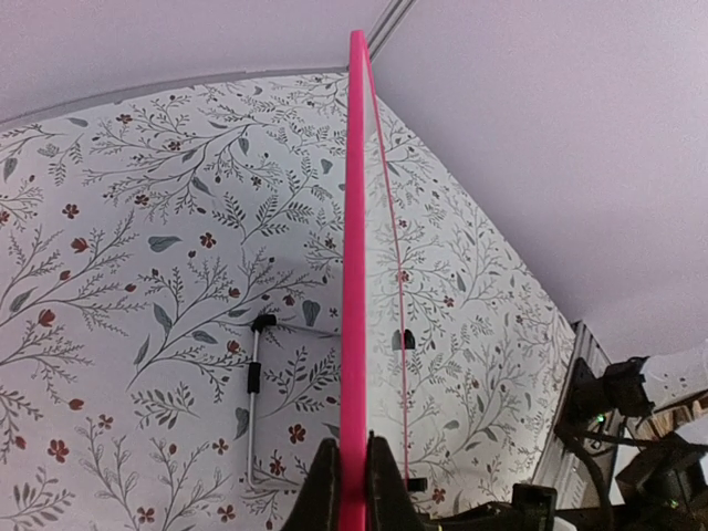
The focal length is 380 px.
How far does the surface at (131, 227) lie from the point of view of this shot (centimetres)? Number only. 31.4
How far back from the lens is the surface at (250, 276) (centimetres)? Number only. 35.9
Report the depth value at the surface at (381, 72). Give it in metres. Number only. 0.747
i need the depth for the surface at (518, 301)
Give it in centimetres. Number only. 58.6
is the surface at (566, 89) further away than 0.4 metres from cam Yes
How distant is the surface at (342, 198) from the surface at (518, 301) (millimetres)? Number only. 341
